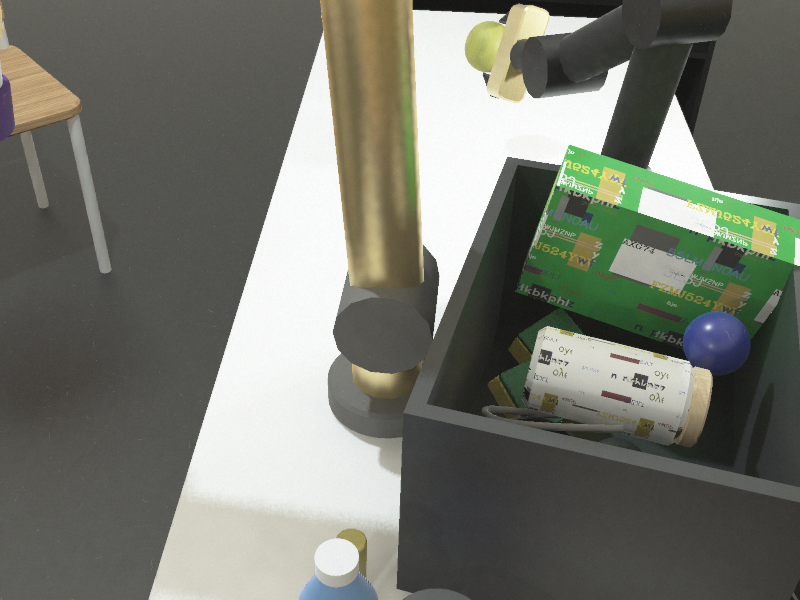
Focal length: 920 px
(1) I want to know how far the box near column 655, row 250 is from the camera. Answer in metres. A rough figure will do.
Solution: approx. 0.87 metres
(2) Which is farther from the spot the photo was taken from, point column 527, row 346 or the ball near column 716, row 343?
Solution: point column 527, row 346
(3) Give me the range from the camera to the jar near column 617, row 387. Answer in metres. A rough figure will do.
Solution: approx. 0.77 metres
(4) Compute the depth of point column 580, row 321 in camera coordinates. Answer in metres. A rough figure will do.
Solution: approx. 1.06 metres
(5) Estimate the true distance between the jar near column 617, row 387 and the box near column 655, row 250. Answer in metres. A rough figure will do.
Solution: approx. 0.17 metres
